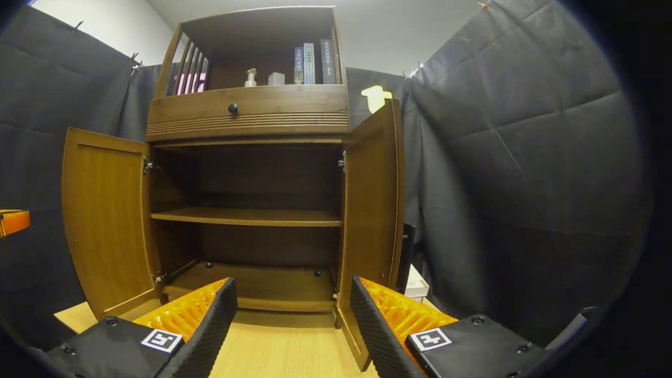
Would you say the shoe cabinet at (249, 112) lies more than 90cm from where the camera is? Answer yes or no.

No.

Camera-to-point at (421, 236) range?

Approx. 124.0cm.

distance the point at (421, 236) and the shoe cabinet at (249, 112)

Approx. 113.1cm.

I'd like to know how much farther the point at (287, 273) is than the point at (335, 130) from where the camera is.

Approx. 28.7cm.

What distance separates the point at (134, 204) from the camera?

Approx. 45.1cm.

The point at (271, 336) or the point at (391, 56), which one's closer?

The point at (271, 336).

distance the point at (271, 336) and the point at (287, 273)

Approx. 33.1cm.

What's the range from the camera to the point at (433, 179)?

Approx. 118.2cm.

